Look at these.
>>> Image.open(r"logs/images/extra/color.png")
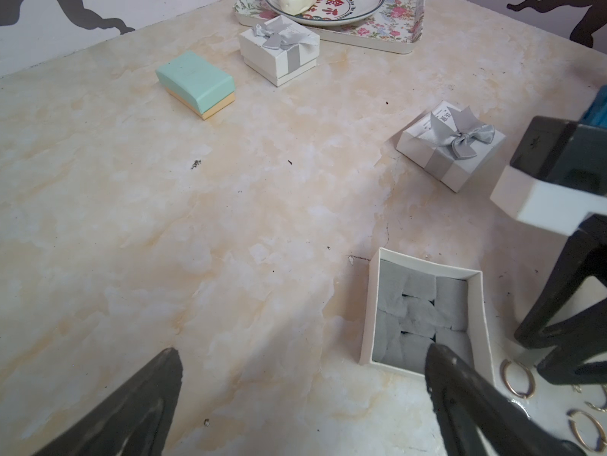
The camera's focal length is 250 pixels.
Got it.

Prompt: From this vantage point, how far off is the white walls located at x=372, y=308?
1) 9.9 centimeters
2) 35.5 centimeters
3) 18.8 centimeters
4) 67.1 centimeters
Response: 3) 18.8 centimeters

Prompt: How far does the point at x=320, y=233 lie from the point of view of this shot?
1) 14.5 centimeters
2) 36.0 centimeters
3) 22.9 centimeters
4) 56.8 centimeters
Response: 3) 22.9 centimeters

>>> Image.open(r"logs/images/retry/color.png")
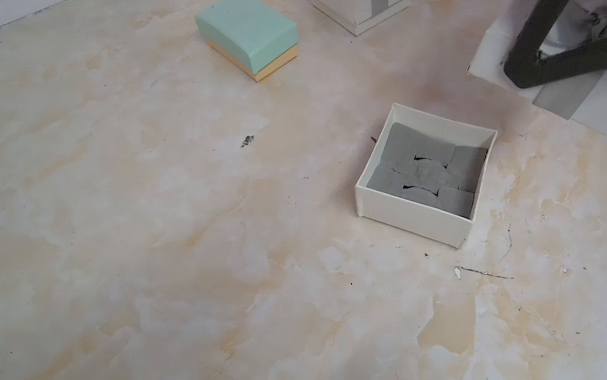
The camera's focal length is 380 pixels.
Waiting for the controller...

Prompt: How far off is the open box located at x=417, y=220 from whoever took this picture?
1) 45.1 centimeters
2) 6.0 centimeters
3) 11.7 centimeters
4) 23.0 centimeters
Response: 4) 23.0 centimeters

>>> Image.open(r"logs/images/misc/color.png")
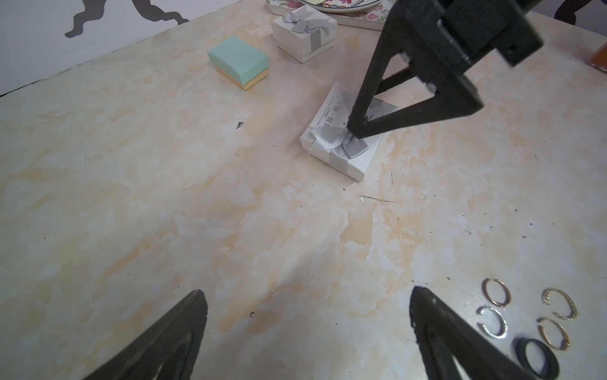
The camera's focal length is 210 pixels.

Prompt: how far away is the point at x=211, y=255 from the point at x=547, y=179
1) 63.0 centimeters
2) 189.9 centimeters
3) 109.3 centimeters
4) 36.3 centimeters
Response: 4) 36.3 centimeters

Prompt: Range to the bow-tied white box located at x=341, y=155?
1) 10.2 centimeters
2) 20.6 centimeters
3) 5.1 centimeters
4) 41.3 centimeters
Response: 2) 20.6 centimeters

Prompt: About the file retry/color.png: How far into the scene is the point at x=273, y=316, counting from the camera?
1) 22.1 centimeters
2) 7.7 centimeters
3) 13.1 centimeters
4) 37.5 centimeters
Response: 1) 22.1 centimeters

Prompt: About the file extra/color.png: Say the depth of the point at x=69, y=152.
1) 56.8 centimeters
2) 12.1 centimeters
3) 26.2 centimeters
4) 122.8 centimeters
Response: 3) 26.2 centimeters

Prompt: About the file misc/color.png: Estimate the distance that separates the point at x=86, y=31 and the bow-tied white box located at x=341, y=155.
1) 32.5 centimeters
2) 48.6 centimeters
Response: 2) 48.6 centimeters

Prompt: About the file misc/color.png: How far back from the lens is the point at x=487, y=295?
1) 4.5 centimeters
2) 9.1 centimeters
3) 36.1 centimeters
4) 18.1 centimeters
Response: 4) 18.1 centimeters

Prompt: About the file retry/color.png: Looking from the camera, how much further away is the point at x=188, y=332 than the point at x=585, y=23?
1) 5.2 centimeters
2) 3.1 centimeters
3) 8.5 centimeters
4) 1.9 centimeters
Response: 1) 5.2 centimeters

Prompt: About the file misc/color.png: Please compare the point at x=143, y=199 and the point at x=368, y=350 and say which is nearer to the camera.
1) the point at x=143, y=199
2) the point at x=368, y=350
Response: 2) the point at x=368, y=350

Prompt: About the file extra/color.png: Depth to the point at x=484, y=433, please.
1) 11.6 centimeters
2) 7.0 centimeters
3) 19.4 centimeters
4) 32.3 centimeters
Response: 2) 7.0 centimeters

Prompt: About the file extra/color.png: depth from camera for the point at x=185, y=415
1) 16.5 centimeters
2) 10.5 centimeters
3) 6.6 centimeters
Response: 1) 16.5 centimeters

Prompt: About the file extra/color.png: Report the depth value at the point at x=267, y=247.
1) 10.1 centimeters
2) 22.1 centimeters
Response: 2) 22.1 centimeters

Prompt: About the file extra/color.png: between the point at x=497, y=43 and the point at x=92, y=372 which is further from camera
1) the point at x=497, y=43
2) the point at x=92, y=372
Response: 1) the point at x=497, y=43

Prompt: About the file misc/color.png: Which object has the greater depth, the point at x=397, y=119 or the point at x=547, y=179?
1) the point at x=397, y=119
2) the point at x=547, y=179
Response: 2) the point at x=547, y=179

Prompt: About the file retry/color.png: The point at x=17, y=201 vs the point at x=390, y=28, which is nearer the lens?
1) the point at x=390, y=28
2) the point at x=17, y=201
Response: 2) the point at x=17, y=201

